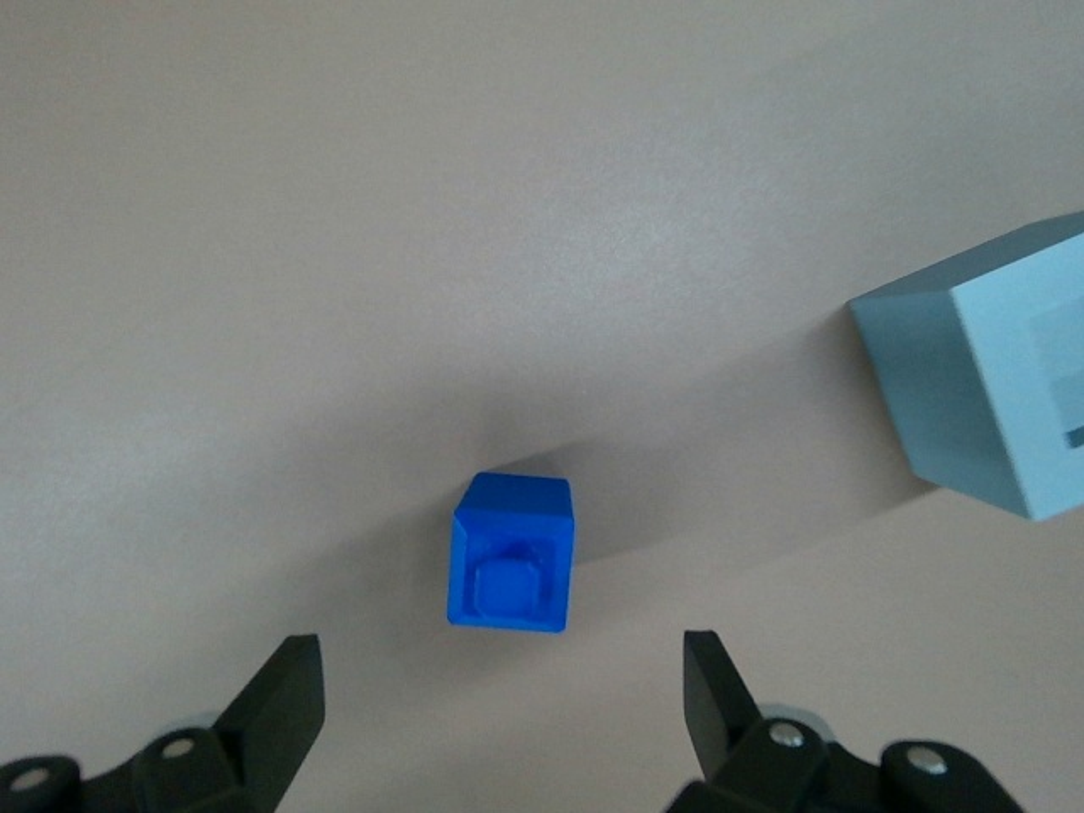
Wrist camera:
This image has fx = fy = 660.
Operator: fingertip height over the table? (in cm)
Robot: 16.0cm
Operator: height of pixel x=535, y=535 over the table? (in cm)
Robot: 6.9cm
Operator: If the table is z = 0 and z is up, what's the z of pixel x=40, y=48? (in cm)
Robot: 0.0cm
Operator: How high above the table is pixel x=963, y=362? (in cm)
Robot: 7.1cm
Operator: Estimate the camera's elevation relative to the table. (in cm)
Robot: 30.8cm
